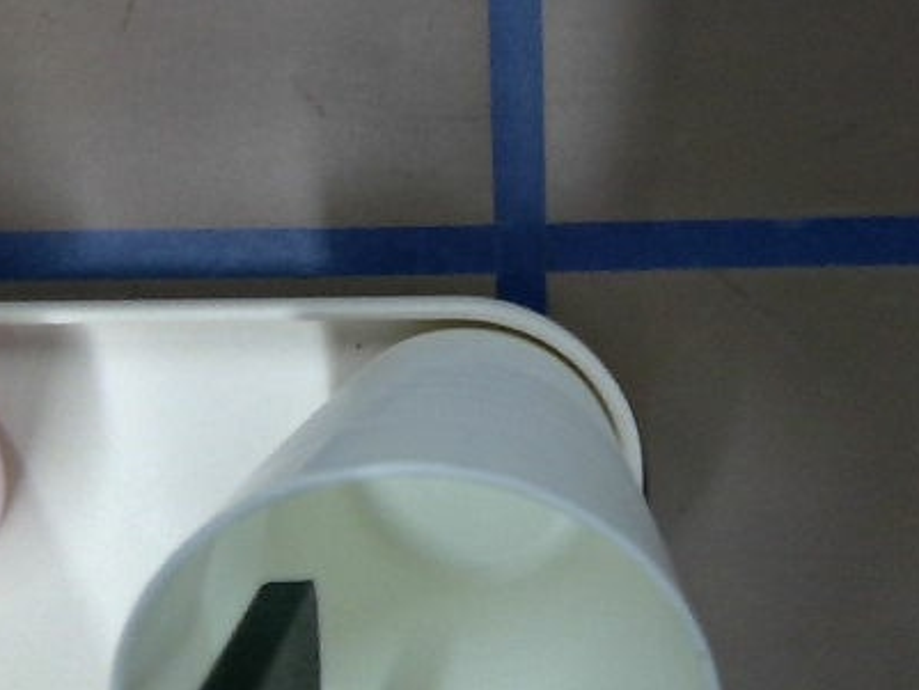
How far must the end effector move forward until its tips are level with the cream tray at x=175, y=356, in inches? Approx. 2.0 in.
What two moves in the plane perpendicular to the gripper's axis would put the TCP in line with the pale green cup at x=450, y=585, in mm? Left: 37 mm, down: 24 mm.
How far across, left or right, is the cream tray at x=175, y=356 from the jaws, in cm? Left: 9.0 cm.
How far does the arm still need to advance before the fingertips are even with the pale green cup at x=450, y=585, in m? Approx. 0.056 m.
